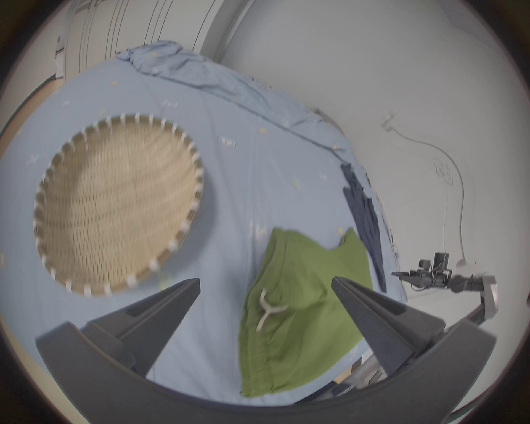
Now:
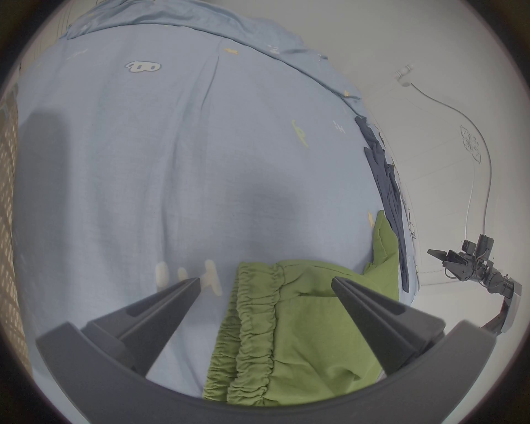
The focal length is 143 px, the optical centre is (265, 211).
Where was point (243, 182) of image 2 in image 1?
[274, 203]
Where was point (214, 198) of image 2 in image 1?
[265, 207]
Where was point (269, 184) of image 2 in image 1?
[283, 205]
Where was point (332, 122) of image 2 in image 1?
[318, 173]
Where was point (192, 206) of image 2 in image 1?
[259, 208]
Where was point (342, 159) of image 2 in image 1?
[322, 196]
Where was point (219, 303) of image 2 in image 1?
[266, 240]
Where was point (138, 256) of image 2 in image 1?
[243, 219]
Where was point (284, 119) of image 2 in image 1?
[289, 176]
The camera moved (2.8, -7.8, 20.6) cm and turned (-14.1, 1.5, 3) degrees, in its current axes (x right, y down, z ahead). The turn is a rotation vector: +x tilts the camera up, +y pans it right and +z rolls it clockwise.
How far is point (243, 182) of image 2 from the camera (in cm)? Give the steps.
In image 1: (274, 203)
Lens distortion: small
With the camera's turn undone = (274, 203) rotated by (14.1, -1.5, -3) degrees = (269, 166)
Parallax in x = 269 − 243 = 26 px
Pixels from centre = 269 − 265 = 4 px
Depth = (focal length × move right − pixels from centre × move ahead) ÷ parallax = (143 × 2.8 − 4 × 20.6) ÷ 26 = (400.4 − 82.4) ÷ 26 = 318 ÷ 26 = 12.2 cm
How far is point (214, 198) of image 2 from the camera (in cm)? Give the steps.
In image 1: (265, 207)
Lens distortion: small
With the camera's turn undone = (265, 207) rotated by (14.1, -1.5, -3) degrees = (260, 171)
Parallax in x = 260 − 214 = 46 px
Pixels from centre = 260 − 265 = -5 px
Depth = (focal length × move right − pixels from centre × move ahead) ÷ parallax = (143 × 2.8 − (-5) × 20.6) ÷ 46 = (400.4 − (-103)) ÷ 46 = 503.4 ÷ 46 = 10.9 cm
